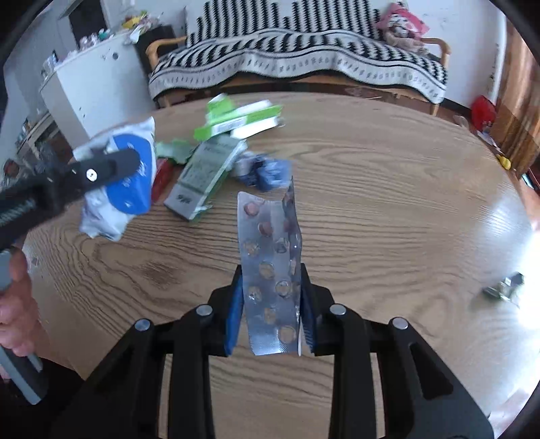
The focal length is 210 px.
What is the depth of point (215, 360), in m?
0.128
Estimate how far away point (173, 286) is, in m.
0.165
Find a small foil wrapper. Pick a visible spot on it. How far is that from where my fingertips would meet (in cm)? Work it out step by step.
Where the fingertips would meet: pixel (272, 278), depth ≈ 12.9 cm
Small foil wrapper: pixel (269, 229), depth ≈ 10.5 cm
Forward = object depth − fingertip depth = 10.5 − 12.9 = -2.4 cm
Right of the fingertips ≈ -0.2 cm
Down from the fingertips ≈ -3.2 cm
Straight-line distance = √(forward² + right² + down²) = √((-2.4)² + (-0.2)² + (-3.2)²) = 4.0 cm
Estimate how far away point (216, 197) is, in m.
0.216
